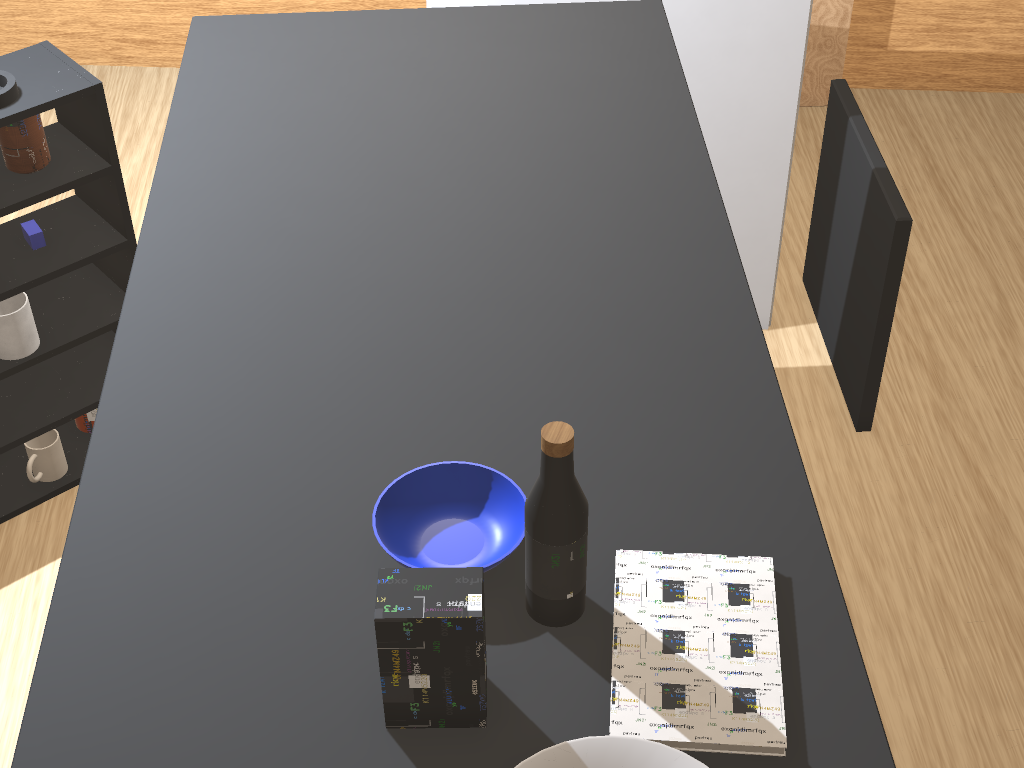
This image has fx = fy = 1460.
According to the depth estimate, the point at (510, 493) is 1.53 metres from the camera.
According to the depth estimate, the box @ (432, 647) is 1.27 metres from the camera.
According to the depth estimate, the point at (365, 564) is 1.50 metres from the camera.
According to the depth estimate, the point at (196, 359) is 1.76 metres from the camera.
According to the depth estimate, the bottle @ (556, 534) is 1.35 metres from the camera.
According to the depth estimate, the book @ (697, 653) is 1.39 metres from the camera.
